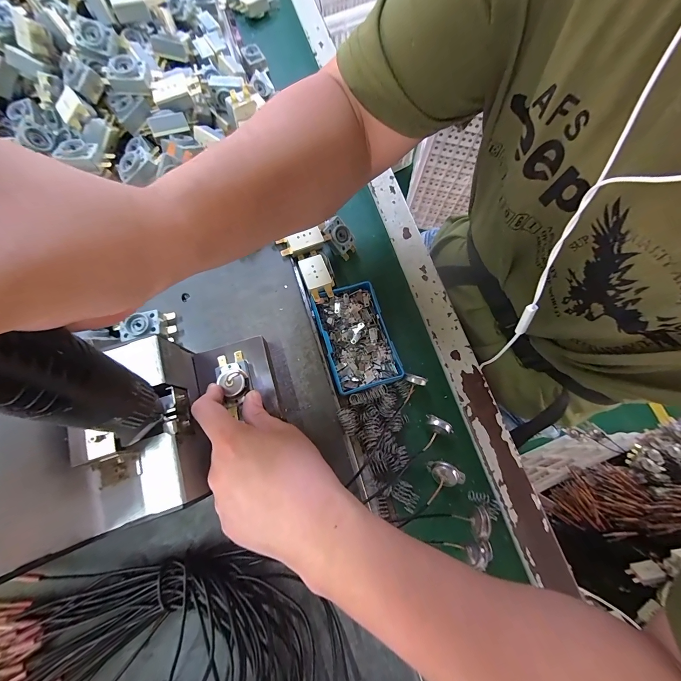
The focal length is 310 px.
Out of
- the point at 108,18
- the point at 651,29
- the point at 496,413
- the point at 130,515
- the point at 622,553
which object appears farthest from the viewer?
the point at 622,553

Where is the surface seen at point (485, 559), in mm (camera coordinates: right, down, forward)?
(127, 191, 269)

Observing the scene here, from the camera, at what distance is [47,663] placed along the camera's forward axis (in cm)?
23.1

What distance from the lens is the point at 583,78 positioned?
0.567 ft

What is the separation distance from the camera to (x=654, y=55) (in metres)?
0.147

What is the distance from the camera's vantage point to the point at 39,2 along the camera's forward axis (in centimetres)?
35.5

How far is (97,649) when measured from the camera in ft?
0.755

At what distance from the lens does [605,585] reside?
2.031 ft

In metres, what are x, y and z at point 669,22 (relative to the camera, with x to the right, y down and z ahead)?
(0.149, -0.144, 0.139)

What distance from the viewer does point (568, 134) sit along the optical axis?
7.71 inches

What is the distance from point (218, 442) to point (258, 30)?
63.8 centimetres

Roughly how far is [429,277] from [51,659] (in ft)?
1.571

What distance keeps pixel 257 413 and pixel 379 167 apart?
241 mm

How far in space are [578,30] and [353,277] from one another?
265 millimetres

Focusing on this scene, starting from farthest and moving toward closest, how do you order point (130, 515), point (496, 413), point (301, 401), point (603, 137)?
point (496, 413) > point (301, 401) > point (130, 515) > point (603, 137)

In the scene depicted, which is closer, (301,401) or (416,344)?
(301,401)

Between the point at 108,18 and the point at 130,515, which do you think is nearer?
the point at 130,515

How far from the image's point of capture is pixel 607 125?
0.575ft

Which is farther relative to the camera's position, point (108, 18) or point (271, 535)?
point (108, 18)

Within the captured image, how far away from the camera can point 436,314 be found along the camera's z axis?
0.362 m

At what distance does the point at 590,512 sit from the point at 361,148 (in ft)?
2.369

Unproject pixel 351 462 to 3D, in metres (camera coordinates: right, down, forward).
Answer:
(0.010, 0.112, 0.282)

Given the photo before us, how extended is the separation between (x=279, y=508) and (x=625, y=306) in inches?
9.79
